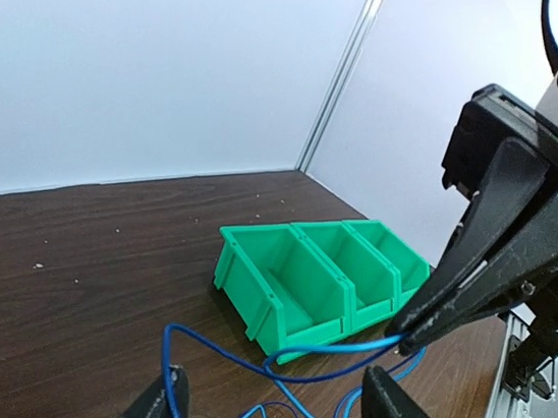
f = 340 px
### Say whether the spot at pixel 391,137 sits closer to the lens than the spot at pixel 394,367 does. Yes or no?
No.

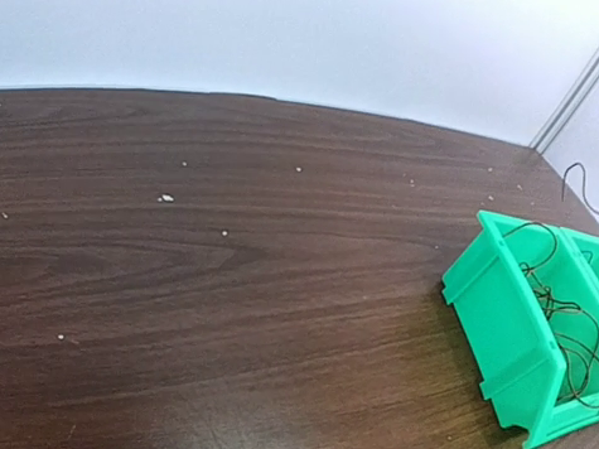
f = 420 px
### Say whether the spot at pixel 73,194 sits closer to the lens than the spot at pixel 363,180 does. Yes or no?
Yes.

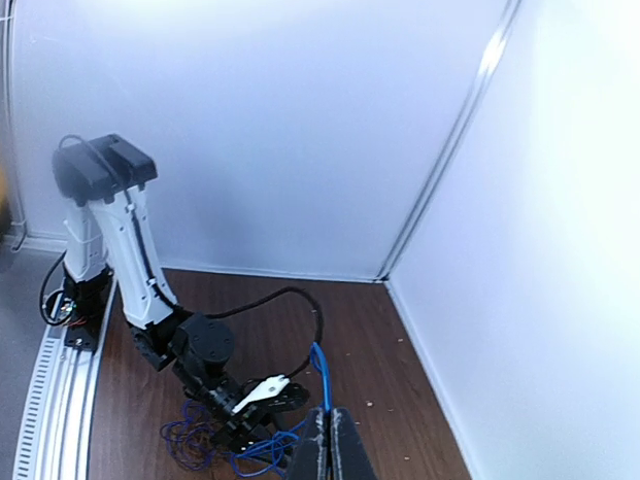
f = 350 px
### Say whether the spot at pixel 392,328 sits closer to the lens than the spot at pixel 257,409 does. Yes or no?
No.

